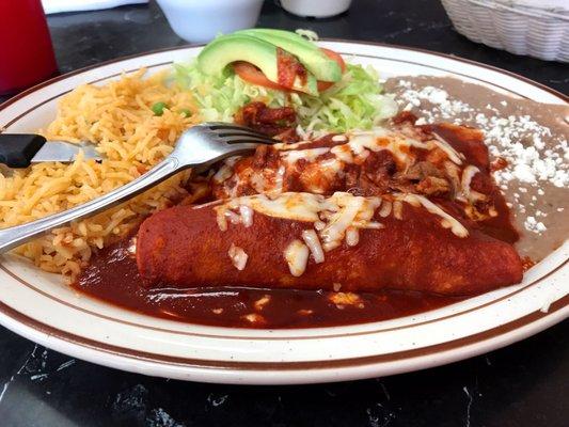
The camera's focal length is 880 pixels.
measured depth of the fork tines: 16.6 inches
